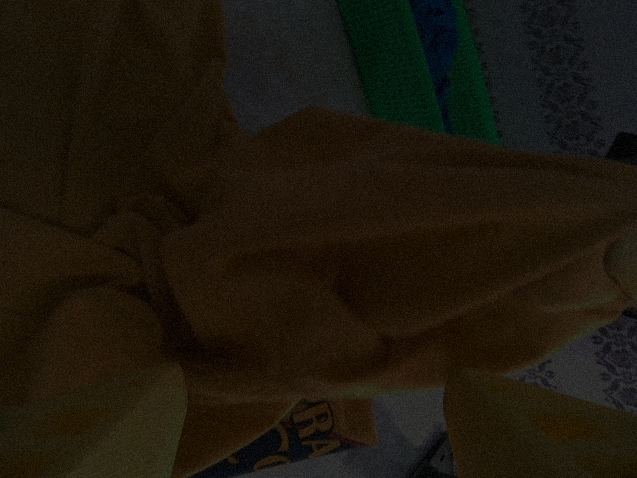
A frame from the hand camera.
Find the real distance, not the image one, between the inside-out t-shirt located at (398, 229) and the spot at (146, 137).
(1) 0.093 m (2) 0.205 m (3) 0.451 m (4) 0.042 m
2
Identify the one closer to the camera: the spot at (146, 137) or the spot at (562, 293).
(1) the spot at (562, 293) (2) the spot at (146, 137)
1
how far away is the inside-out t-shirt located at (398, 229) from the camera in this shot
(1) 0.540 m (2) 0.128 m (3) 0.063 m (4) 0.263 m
2
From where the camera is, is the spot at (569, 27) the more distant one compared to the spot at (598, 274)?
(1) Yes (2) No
1
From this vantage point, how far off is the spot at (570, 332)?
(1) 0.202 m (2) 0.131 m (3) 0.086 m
2
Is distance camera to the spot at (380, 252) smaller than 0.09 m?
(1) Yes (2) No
2
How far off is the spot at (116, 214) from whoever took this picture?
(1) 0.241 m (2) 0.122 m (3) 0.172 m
1
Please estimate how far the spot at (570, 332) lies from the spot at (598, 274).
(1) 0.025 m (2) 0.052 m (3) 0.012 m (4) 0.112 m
1
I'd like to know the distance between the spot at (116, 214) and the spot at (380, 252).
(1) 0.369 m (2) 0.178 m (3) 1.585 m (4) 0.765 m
2
